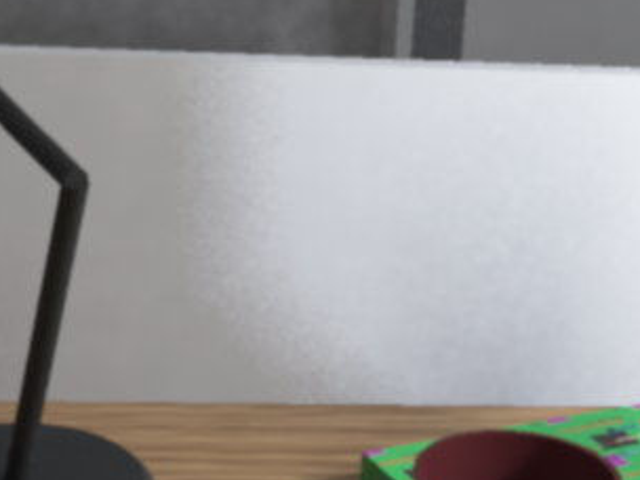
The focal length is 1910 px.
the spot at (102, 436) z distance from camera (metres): 0.95
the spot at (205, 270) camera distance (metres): 1.35
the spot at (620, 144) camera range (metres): 1.34
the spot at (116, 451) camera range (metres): 0.94
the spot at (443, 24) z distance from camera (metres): 2.97
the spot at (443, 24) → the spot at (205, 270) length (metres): 1.69
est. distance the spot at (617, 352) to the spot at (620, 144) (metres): 0.16
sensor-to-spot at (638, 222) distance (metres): 1.36
